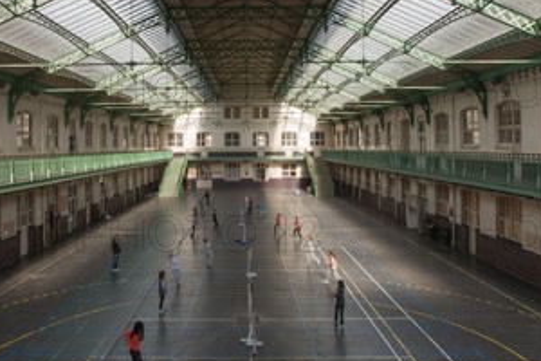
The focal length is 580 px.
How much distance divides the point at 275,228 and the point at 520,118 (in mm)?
15061

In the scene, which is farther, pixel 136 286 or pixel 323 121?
pixel 323 121

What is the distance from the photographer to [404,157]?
3179cm

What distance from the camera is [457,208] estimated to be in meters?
30.7

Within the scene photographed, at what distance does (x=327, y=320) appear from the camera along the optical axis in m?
17.9

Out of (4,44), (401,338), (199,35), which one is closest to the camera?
(401,338)

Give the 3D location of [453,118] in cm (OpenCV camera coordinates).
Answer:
(967, -335, 3104)

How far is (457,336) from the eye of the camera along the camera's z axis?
16642 millimetres

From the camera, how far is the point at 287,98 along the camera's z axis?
55.4m

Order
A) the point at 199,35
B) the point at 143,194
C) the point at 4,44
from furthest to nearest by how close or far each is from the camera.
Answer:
the point at 143,194 > the point at 199,35 > the point at 4,44

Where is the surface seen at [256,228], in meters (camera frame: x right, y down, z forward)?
(-0.87, 2.88, 36.18)

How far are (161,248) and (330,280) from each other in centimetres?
1090

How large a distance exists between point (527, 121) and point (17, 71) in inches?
855

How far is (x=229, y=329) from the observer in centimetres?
1691

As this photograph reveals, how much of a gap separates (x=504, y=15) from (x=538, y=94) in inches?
213

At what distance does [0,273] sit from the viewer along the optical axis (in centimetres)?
2413

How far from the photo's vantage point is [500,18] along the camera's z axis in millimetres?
17944

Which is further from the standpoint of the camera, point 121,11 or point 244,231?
point 244,231

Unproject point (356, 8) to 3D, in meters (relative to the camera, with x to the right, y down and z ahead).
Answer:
(3.59, -7.27, 24.17)

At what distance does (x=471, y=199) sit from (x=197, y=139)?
42010 millimetres

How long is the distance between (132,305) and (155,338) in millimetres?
3552

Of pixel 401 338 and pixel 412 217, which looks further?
pixel 412 217

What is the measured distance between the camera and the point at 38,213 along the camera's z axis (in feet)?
95.6
